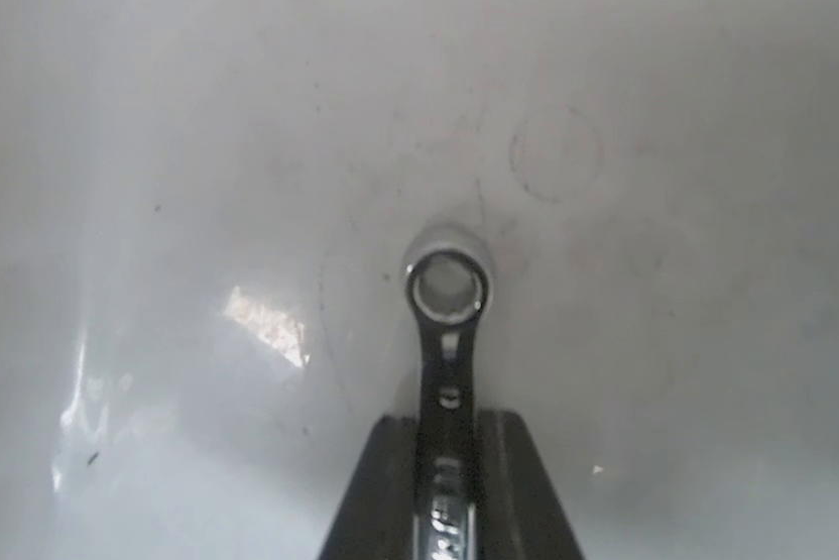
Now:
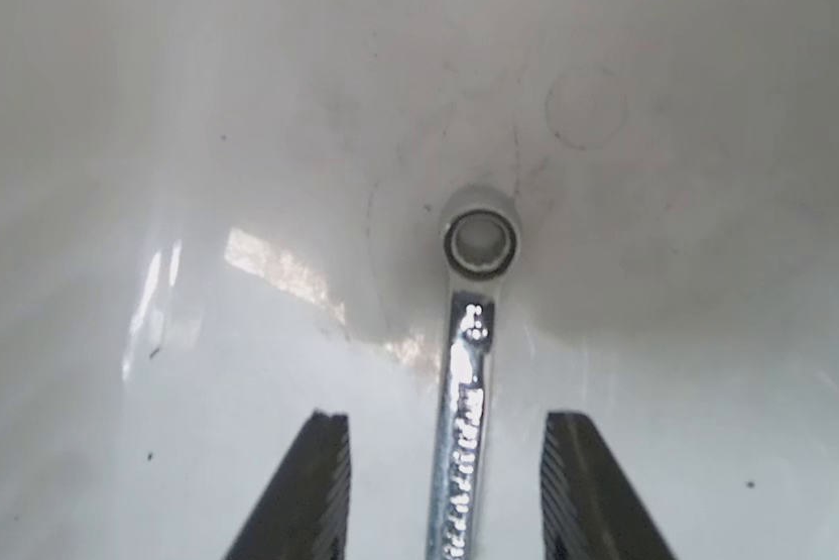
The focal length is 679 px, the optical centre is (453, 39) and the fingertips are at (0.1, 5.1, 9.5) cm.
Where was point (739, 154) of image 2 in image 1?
[734, 198]
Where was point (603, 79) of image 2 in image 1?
[573, 120]
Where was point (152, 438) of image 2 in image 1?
[94, 559]
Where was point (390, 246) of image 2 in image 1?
[346, 320]
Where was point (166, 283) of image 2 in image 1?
[102, 375]
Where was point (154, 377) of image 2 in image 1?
[94, 488]
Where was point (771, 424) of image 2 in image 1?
[800, 513]
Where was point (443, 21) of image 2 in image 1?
[390, 64]
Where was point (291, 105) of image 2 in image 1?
[231, 163]
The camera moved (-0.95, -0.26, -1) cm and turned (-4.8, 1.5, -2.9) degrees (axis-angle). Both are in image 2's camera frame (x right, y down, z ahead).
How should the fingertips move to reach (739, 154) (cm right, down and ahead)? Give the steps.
Match in image 1: (734, 198)
Lens distortion: small
Without the rotation = (734, 198) rotated by (4.8, -1.5, 2.9) degrees = (702, 151)
Disparity in x = 702 − 739 = -37 px
Pixels from centre = 702 − 453 = 249 px
Depth = (focal length × move right − pixels from centre × move ahead) ÷ disparity = (679 × (-0.95) − 249 × (-1)) ÷ (-37) = (-645.05 − (-249)) ÷ (-37) = -396.05 ÷ (-37) = 10.7 cm
Right of the camera = (x − centre x) × depth ÷ focal length = (739 − 453) × 10.7 ÷ 679 = 4.5 cm
Down from the camera = (y − centre y) × depth ÷ focal length = (154 − 39) × 10.7 ÷ 679 = 1.8 cm
From the fingertips = (right, down, depth) − fingertips = (4.5, 1.8, 10.7) − (0.1, 5.1, 9.5) = (4.4, -3.3, 1.2) cm
If I closed now, would that point be between the fingertips? no
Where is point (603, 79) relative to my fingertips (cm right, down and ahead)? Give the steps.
Match in image 1: (573, 120)
Lens distortion: small
Without the rotation = (573, 120) rotated by (4.8, -1.5, 2.9) degrees = (551, 68)
Disparity in x = 551 − 603 = -52 px
Pixels from centre = 551 − 453 = 98 px
Depth = (focal length × move right − pixels from centre × move ahead) ÷ disparity = (679 × (-0.95) − 98 × (-1)) ÷ (-52) = (-645.05 − (-98)) ÷ (-52) = -547.05 ÷ (-52) = 10.5 cm
Right of the camera = (x − centre x) × depth ÷ focal length = (603 − 453) × 10.5 ÷ 679 = 2.3 cm
Down from the camera = (y − centre y) × depth ÷ focal length = (79 − 39) × 10.5 ÷ 679 = 0.6 cm
From the fingertips = (right, down, depth) − fingertips = (2.3, 0.6, 10.5) − (0.1, 5.1, 9.5) = (2.2, -4.5, 1.0) cm
If I closed now, would that point be between the fingertips? no
